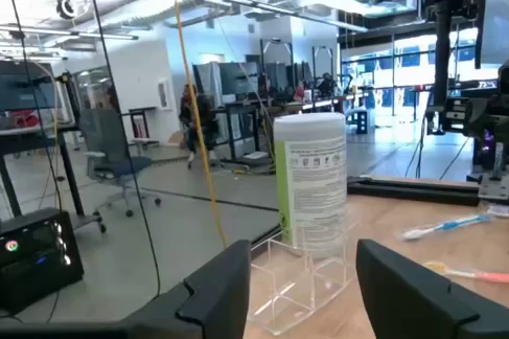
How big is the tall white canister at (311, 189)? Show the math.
Real size ~ 20.7 cm
Edge pixels: (308, 114), (314, 254)
Size in the image = sqrt((314 - 308)**2 + (254 - 114)**2) = 140 px
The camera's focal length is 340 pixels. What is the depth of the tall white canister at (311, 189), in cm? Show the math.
Depth = focal length * real size / size in the image = 340 * 20.7 / 140 = 50.3 cm
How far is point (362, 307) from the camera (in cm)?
39.7
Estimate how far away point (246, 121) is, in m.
5.17
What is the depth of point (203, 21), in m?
5.37
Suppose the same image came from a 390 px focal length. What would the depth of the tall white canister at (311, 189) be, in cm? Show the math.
Depth = focal length * real size / size in the image = 390 * 20.7 / 140 = 57.7 cm
